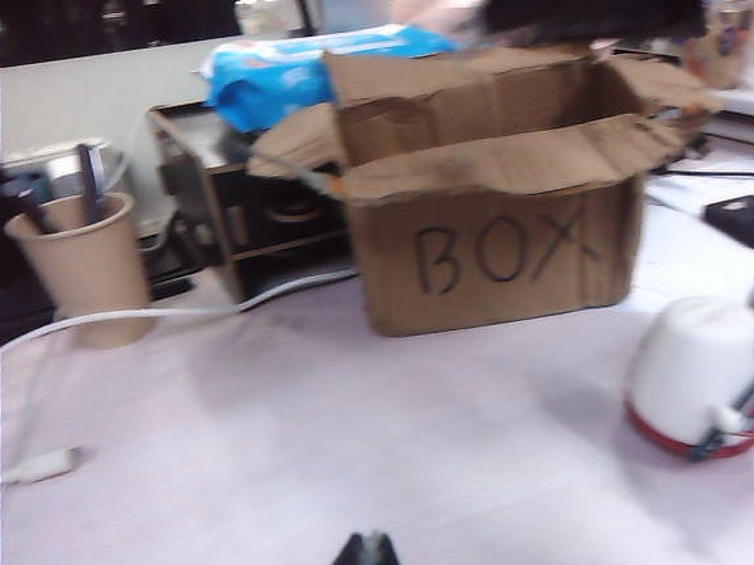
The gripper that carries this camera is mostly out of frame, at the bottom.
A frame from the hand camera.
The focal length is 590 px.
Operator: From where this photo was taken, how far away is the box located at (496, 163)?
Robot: 0.307m
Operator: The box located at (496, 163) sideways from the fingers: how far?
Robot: Right: 0.041m
